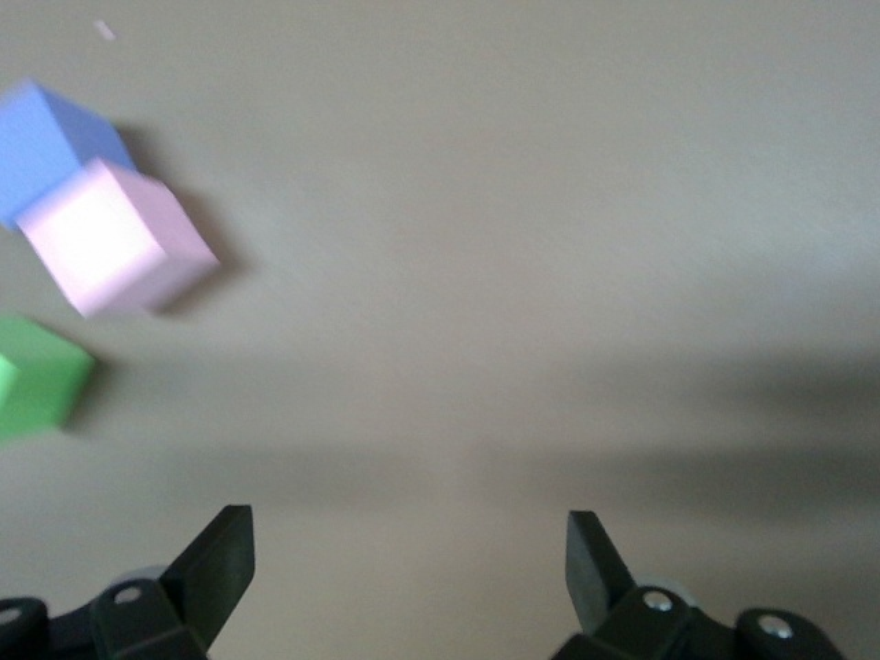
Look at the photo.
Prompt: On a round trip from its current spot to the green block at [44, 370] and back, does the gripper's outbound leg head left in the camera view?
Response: Yes.

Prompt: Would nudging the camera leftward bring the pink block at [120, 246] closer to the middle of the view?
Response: Yes.

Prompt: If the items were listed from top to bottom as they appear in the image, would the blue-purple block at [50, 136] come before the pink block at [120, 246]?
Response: Yes.

